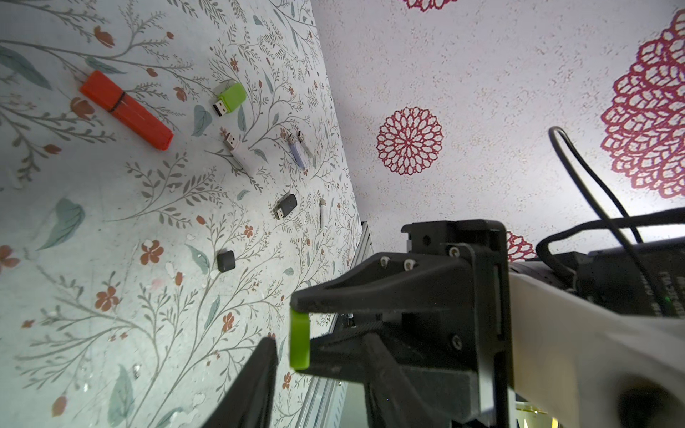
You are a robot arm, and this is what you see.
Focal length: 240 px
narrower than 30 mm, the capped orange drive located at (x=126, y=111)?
Yep.

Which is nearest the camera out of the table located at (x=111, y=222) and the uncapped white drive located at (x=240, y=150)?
The table.

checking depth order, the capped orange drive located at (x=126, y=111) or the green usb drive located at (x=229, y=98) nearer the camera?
The capped orange drive.

